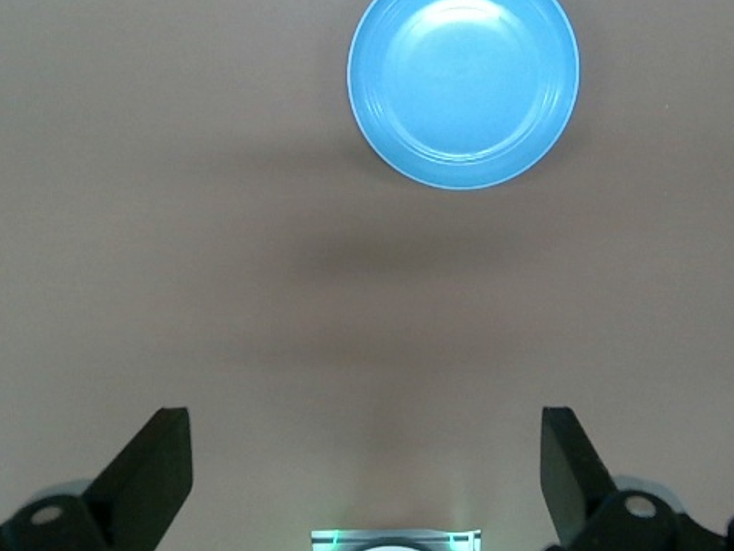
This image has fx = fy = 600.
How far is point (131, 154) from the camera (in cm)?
54.8
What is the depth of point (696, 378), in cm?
61.7
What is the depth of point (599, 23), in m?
0.518
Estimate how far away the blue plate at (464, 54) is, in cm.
50.9
